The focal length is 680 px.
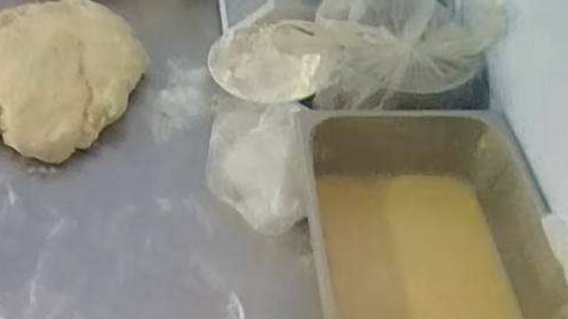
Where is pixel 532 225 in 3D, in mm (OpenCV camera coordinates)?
(287, 76, 796)

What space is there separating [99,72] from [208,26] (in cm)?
30.9

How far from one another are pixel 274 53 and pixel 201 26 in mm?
275

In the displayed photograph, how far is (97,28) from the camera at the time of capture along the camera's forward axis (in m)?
1.013

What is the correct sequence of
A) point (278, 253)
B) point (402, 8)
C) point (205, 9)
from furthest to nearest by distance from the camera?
point (205, 9)
point (402, 8)
point (278, 253)

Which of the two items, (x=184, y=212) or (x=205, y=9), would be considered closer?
(x=184, y=212)

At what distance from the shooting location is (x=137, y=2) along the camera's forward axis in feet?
3.977

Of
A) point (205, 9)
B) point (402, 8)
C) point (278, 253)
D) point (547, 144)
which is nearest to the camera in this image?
point (278, 253)

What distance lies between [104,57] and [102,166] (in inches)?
6.64

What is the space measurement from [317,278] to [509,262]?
0.259 meters

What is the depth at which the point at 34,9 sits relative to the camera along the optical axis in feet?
3.342

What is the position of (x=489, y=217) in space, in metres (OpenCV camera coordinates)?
(0.251, 0.071, 0.841)

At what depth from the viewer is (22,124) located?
89.7 cm

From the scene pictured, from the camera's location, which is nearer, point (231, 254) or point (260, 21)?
point (231, 254)

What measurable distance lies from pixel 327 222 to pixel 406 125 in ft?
0.495

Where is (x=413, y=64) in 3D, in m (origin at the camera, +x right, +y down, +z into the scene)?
(0.166, -0.122, 0.880)

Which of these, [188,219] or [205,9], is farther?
[205,9]

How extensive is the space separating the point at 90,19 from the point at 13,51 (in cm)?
13.0

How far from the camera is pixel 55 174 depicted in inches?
35.33

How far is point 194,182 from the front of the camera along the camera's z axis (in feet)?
2.867

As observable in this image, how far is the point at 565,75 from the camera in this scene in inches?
32.54

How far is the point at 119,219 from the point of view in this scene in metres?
0.849

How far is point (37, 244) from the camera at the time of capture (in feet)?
2.688
